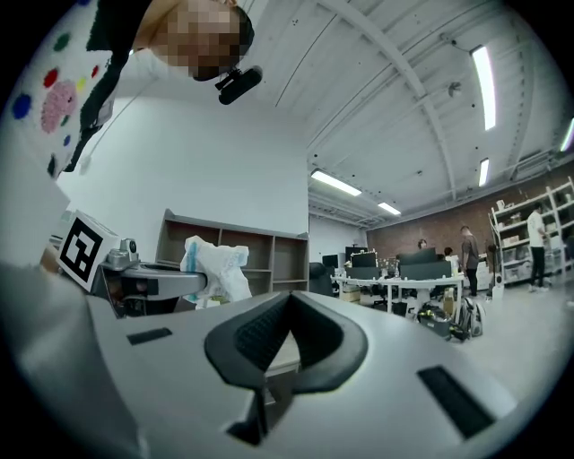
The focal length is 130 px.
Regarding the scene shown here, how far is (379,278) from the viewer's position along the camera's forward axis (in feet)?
7.153

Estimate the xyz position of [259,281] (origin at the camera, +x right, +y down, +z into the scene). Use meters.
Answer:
(-0.195, 0.346, 0.825)

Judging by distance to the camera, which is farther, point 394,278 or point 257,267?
point 394,278

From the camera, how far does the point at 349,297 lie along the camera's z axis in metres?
2.768

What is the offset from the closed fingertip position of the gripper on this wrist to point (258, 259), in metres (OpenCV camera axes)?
(-0.195, 0.151, 0.747)

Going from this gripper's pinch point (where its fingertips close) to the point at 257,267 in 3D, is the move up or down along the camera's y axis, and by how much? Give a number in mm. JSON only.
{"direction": "down", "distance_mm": 201}

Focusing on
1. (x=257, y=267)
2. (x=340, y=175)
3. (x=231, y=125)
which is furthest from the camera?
(x=340, y=175)

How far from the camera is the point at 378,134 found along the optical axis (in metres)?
1.593

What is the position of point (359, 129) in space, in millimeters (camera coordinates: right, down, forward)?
(999, -1426, 1585)

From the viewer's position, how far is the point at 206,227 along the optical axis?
67.6 cm

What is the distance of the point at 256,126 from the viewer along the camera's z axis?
1.122m

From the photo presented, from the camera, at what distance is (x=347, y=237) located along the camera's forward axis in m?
4.835

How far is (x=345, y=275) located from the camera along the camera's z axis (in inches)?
116.19

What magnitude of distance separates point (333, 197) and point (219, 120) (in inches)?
125.31

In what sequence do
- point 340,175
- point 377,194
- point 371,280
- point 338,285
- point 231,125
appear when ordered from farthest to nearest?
point 338,285
point 377,194
point 340,175
point 371,280
point 231,125

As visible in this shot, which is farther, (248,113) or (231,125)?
(248,113)

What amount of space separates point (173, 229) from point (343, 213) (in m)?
4.699

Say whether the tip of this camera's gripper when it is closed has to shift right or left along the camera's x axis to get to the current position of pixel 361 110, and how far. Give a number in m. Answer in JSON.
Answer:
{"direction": "right", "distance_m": 0.928}

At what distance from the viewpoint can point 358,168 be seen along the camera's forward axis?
2431 mm

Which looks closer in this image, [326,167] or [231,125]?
[231,125]

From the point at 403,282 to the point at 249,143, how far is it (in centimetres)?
279.5

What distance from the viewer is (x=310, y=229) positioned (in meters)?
4.282

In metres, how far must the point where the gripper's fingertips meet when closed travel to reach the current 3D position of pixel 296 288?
0.910

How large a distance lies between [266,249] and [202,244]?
0.733m

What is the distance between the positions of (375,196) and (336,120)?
2.646 meters

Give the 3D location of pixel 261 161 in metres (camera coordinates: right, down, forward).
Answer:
(-0.238, -0.553, 1.054)

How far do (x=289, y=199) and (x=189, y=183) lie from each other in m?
0.743
